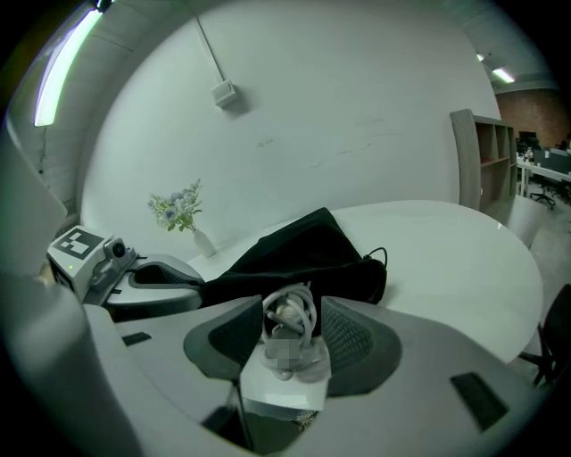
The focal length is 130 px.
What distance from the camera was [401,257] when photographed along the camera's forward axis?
17.5 cm

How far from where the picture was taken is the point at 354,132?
1.355 ft

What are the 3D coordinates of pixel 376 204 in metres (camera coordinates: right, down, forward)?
(0.288, -0.075, 0.393)

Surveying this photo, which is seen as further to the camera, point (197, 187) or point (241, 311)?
point (197, 187)

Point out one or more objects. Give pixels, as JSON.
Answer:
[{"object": "bag", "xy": [304, 255]}]

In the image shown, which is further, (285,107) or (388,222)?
(285,107)

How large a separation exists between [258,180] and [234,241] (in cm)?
28.9

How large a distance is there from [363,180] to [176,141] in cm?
83.7

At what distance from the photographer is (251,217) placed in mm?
571

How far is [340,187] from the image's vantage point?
0.50m

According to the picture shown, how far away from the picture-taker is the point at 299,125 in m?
0.42

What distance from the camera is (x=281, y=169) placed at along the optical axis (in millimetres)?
489

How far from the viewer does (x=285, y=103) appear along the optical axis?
393mm

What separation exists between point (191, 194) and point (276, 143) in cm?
36.3

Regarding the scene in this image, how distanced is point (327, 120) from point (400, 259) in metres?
0.50

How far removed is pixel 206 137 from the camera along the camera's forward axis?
447 millimetres

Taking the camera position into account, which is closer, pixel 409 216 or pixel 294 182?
pixel 409 216

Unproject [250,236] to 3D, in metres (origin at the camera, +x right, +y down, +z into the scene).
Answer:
(-0.161, 0.040, 0.564)
